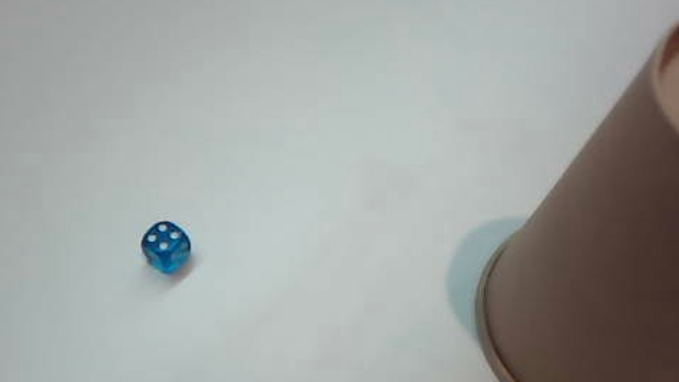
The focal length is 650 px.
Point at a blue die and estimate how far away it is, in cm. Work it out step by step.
Location: (165, 243)
Opposite edges: (148, 229), (184, 264)
Span in pixels = √((184 − 148)² + (264 − 229)²) = 50 px
True span ≈ 1.6 cm
Distance from the camera = focal length × true span ÷ span in pixels = 650 × 1.6 ÷ 50 = 20.8 cm
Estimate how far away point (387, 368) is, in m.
0.19
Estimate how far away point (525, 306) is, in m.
0.17
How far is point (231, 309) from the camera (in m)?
0.20
